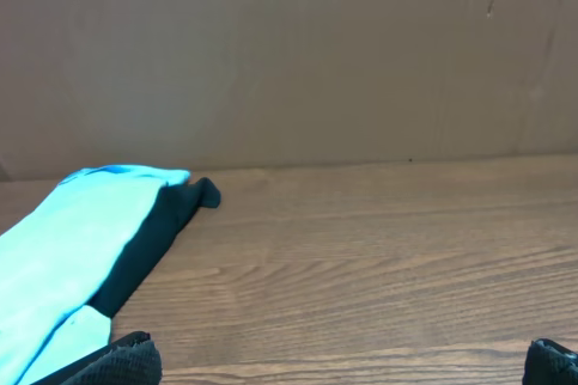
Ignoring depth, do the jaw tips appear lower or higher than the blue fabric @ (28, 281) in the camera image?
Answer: lower
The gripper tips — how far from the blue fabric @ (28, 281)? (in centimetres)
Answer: approximately 38.3 centimetres
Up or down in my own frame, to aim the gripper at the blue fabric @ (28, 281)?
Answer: down
